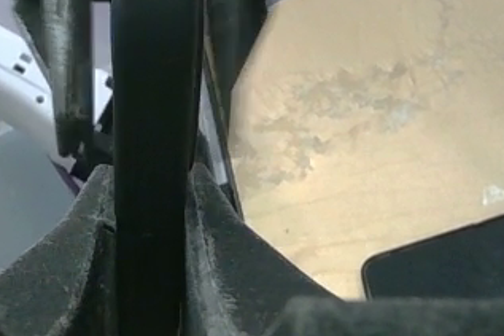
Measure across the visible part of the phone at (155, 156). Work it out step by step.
Real span ≈ 1.2 cm
Endpoints: (115, 158), (193, 156)
Apparent span = √((193 - 115)² + (158 - 156)²) = 78 px
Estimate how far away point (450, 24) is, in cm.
60.3
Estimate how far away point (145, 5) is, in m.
0.094
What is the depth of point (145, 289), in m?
0.112
